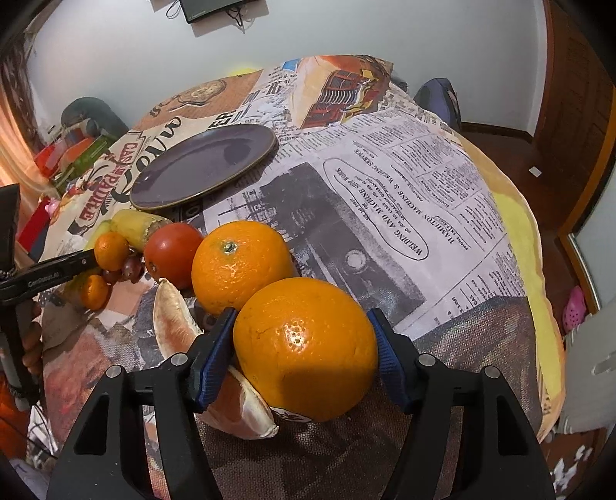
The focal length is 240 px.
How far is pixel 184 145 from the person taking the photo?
1.000 ft

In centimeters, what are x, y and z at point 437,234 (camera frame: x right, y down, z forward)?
(9.6, -1.5, 14.9)

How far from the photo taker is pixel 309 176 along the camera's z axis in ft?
0.690

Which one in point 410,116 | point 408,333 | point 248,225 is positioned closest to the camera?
point 408,333

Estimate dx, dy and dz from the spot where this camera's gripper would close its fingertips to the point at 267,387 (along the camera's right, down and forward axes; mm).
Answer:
(-14, 15, -48)

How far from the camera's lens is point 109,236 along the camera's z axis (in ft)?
0.540

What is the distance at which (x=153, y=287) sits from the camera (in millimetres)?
165

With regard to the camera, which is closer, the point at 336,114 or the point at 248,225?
the point at 248,225

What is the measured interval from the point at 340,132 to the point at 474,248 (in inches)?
7.75

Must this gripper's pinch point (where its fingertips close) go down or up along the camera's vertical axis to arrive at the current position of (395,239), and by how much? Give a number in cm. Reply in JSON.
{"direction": "up", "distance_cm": 4.7}

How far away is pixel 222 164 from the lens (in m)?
0.255

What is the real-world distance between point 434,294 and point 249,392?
0.112m

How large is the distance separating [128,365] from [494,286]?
25.7 cm

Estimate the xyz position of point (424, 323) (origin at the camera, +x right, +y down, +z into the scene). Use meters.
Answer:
(0.068, 0.038, 0.115)

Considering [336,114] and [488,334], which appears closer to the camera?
[488,334]

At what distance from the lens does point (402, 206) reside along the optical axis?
0.170 metres

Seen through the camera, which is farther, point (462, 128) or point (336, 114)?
point (462, 128)

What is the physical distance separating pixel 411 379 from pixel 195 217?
210mm

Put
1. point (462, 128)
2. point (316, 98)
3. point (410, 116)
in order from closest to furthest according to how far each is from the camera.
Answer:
point (410, 116) → point (316, 98) → point (462, 128)

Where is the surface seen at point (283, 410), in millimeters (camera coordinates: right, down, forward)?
(-7, 63, 81)

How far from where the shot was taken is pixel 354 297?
13.5 centimetres

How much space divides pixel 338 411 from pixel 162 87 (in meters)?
1.638

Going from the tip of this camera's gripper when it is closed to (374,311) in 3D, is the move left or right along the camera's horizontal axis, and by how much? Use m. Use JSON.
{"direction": "right", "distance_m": 0.032}

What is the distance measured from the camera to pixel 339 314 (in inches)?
3.44

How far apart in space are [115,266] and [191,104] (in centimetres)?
47.0

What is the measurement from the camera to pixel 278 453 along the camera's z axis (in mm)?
90

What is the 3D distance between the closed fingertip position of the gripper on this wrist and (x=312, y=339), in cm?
4.9
